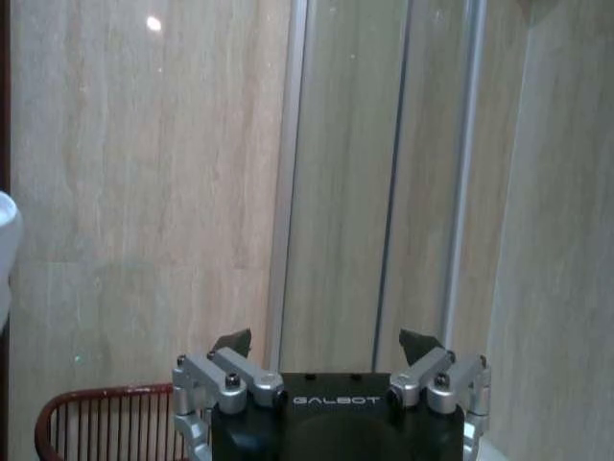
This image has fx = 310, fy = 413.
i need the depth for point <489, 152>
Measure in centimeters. Depth: 104.6 centimeters.
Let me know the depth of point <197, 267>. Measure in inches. That's 27.7 inches.
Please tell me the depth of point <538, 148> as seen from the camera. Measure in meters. It's about 1.002 meters away.
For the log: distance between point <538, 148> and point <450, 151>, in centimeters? I'd say 85.4 centimeters.
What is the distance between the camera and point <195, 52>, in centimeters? That's 66.0 centimeters.
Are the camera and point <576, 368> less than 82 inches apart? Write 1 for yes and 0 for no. 1
